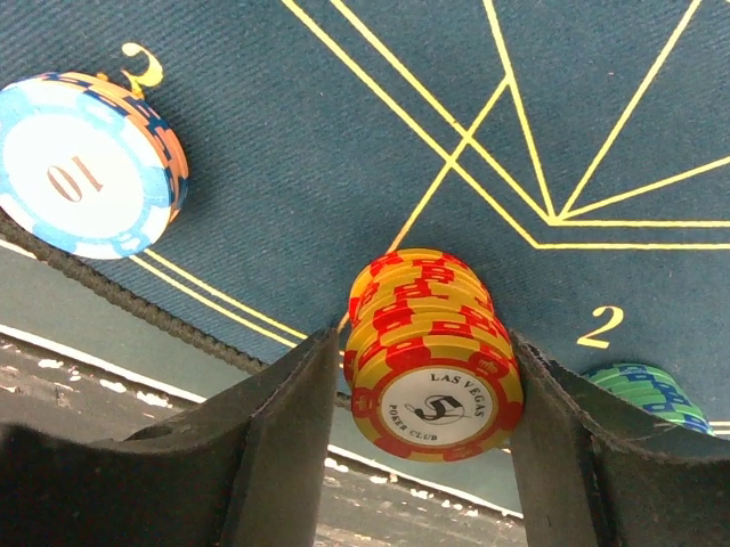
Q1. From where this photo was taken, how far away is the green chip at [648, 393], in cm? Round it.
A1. 14 centimetres

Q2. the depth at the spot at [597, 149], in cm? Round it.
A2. 12 centimetres

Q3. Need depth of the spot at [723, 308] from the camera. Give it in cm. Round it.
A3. 14 centimetres

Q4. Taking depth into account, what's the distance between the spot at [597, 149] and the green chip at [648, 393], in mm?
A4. 75 millimetres

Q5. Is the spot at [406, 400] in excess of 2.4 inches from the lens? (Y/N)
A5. Y

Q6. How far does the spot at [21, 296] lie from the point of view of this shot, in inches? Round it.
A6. 6 inches

